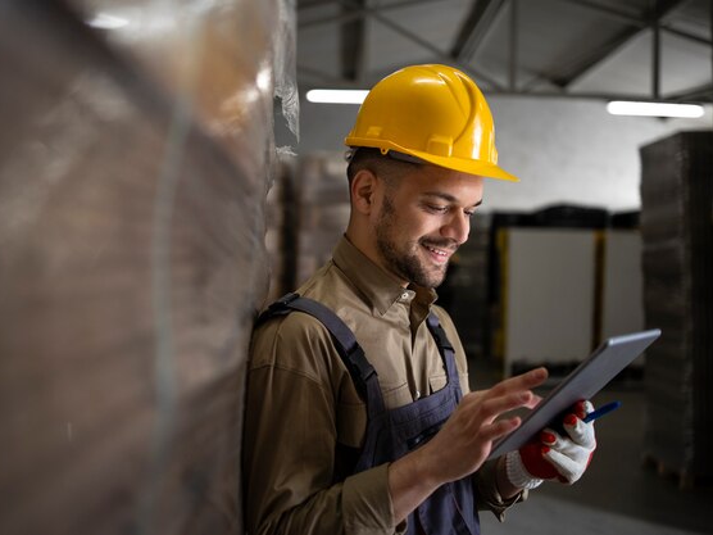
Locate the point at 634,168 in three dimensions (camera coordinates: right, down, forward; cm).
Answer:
(508, -181, 1223)

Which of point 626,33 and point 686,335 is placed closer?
point 686,335

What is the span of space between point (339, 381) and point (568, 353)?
6806 mm

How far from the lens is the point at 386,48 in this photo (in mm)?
11047

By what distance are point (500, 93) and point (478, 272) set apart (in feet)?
8.91

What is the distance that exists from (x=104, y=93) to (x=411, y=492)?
0.77 m

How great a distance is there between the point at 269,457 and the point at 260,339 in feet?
0.62

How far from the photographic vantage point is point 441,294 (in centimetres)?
868

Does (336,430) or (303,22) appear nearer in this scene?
(336,430)

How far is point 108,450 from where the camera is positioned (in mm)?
520

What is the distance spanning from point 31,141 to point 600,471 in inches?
190

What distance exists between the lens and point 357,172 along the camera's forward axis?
1378 mm

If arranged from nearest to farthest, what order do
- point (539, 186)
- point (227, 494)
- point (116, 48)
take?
point (116, 48)
point (227, 494)
point (539, 186)

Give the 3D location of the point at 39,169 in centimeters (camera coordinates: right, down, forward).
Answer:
(-21, -6, 43)

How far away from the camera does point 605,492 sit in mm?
4197

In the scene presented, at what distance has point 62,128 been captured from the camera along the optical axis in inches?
17.8

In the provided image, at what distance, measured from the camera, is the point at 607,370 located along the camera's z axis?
3.75 feet

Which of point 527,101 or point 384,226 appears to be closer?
point 384,226

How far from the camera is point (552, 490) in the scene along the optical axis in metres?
4.17

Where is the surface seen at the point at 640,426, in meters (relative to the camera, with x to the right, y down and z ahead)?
(2.46, 1.38, 5.79)

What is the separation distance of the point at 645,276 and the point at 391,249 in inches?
165

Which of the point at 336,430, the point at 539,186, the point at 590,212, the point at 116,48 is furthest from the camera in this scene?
the point at 539,186

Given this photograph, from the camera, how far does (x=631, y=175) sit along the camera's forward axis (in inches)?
480
